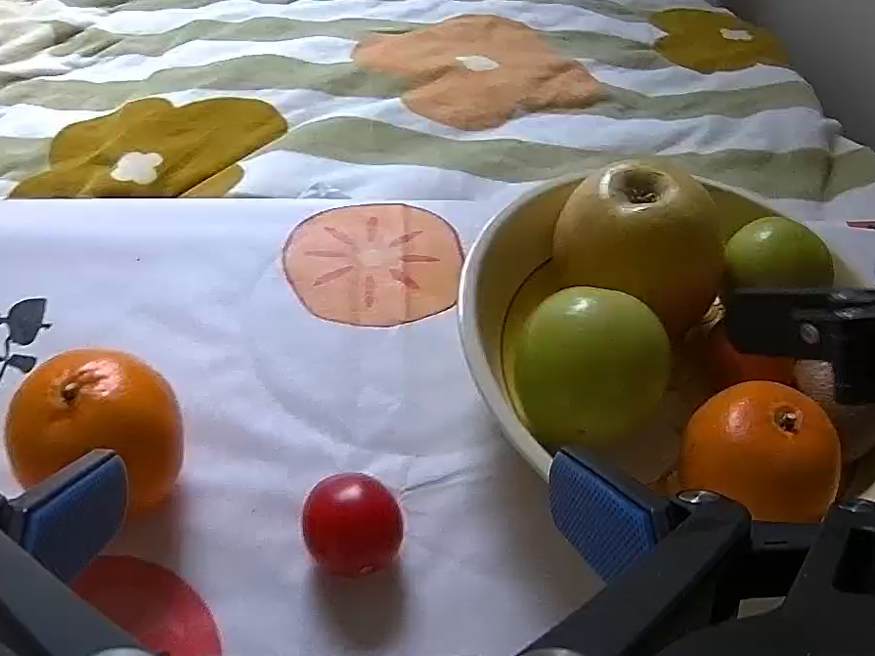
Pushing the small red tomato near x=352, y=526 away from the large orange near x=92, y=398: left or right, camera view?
Right.
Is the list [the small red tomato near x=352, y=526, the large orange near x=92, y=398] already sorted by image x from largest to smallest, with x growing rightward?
Yes.
